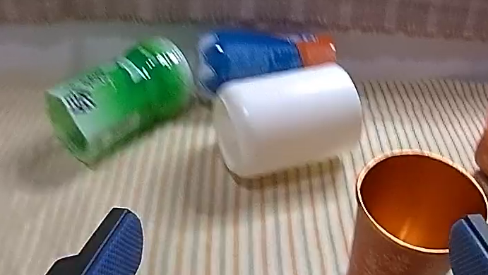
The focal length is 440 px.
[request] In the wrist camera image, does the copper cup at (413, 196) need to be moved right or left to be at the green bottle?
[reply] left
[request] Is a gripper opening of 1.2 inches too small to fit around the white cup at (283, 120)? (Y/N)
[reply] Y
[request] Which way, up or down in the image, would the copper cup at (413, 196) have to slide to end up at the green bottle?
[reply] up
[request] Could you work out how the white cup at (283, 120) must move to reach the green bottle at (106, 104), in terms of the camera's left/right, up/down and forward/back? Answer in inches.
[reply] left: 5.3, up: 0.4, forward: 0.3
